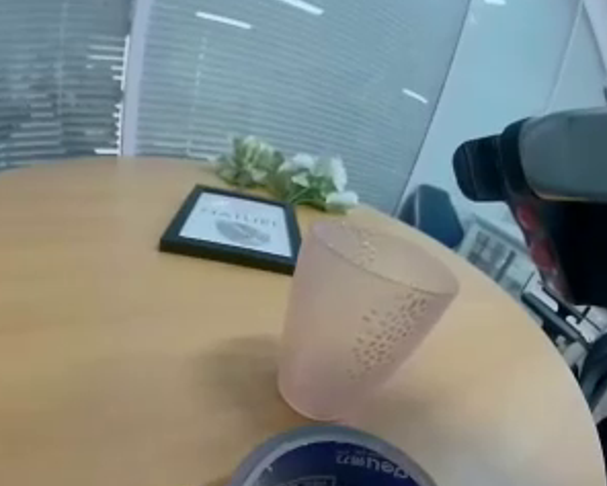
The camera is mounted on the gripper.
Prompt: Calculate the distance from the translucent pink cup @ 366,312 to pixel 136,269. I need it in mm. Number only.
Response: 209

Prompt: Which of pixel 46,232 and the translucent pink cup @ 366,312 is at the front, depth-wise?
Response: translucent pink cup @ 366,312

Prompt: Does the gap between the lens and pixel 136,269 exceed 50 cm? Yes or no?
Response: No.

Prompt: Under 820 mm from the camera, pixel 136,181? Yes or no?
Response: Yes.

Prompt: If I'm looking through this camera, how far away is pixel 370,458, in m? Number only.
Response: 0.108

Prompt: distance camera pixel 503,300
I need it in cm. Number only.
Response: 50.2

